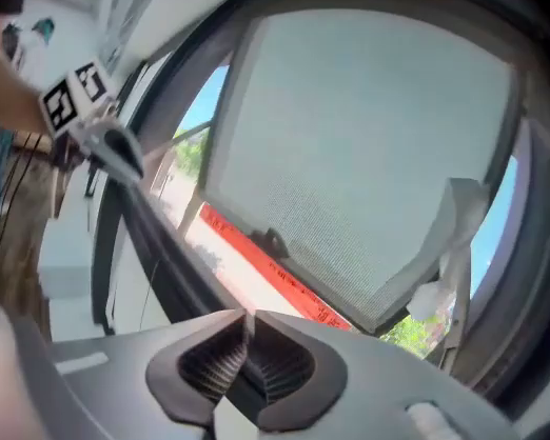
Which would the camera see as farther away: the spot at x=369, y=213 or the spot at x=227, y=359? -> spot at x=369, y=213
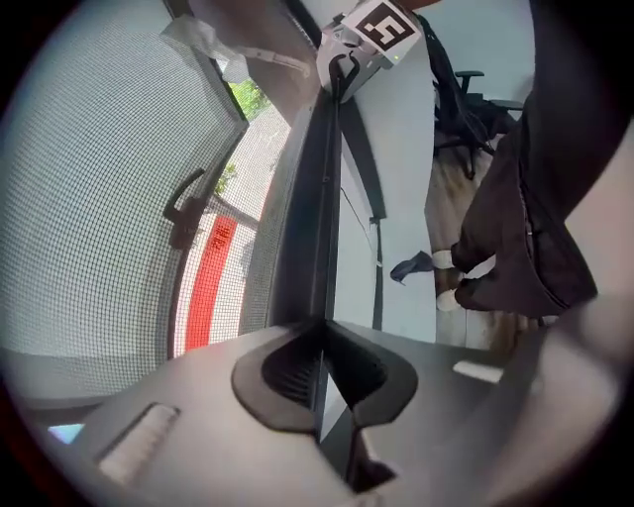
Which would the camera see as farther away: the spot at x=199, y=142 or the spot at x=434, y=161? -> spot at x=434, y=161
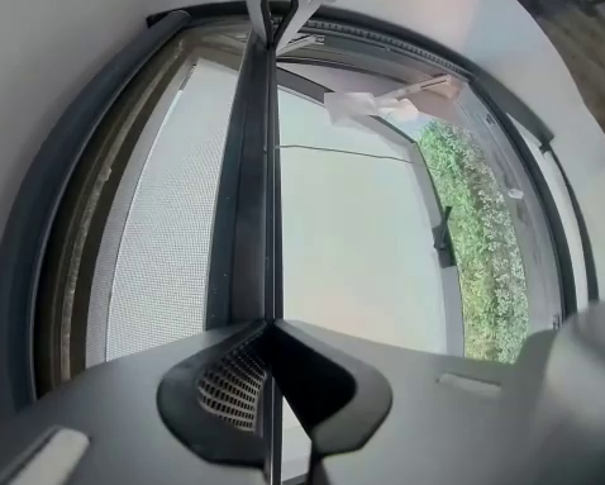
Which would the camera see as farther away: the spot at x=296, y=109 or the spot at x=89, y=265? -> spot at x=296, y=109
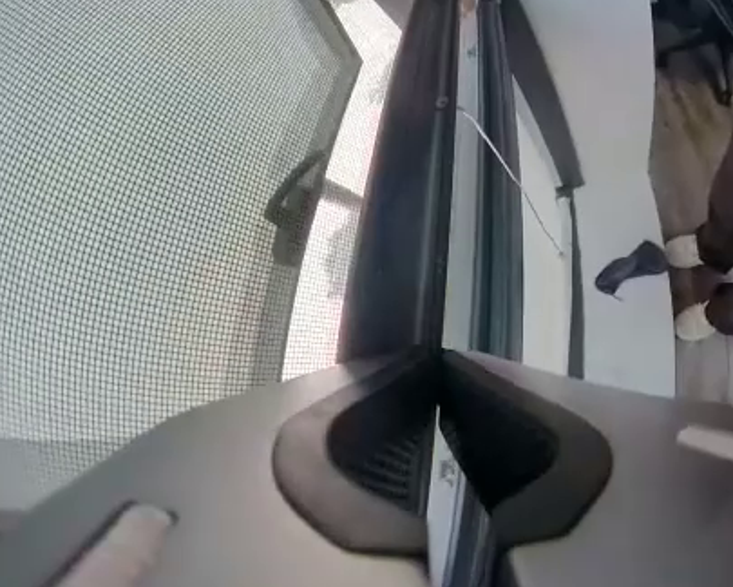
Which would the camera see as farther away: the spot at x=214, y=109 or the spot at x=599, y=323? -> spot at x=599, y=323
